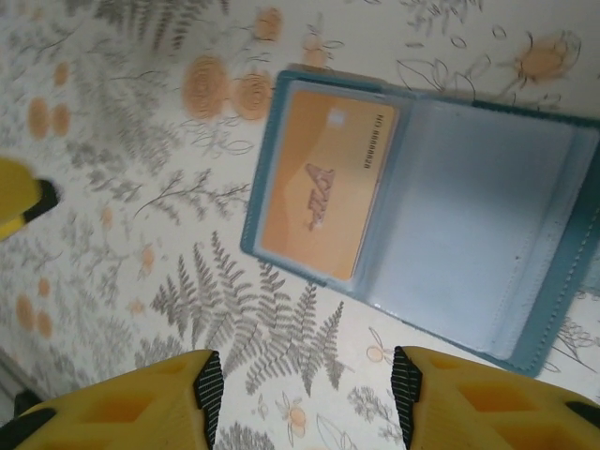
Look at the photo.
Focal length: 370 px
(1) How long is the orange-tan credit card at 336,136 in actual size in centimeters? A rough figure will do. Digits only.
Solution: 8
